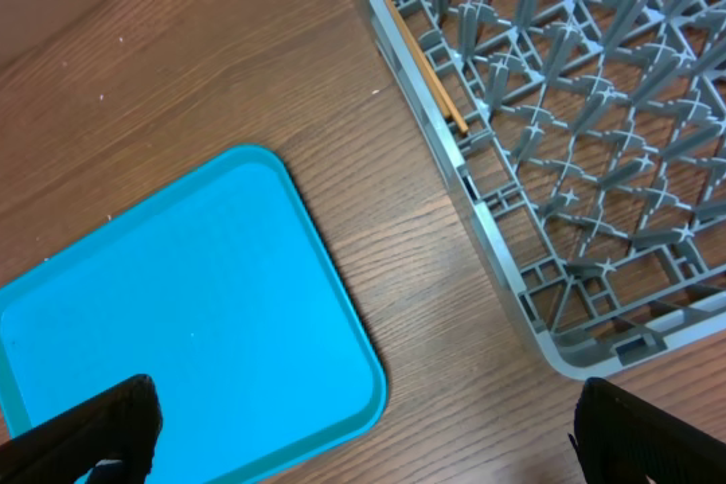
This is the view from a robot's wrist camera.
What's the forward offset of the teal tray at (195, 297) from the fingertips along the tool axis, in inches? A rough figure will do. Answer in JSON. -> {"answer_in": 12}
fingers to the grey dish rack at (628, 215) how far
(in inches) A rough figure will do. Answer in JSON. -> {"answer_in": 14}
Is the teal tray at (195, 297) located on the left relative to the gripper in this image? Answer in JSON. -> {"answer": true}
